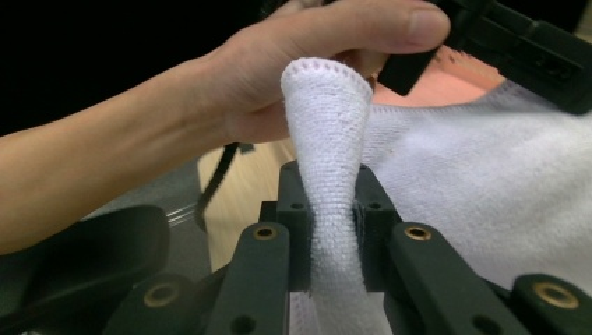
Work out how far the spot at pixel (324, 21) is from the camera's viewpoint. roughly 5.4 in
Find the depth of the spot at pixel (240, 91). roughly 6.2 in
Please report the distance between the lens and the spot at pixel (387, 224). roughly 3.0 in
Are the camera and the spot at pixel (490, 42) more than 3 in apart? yes
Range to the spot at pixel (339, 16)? roughly 5.3 in
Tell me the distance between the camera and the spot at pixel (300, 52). roughly 5.6 in
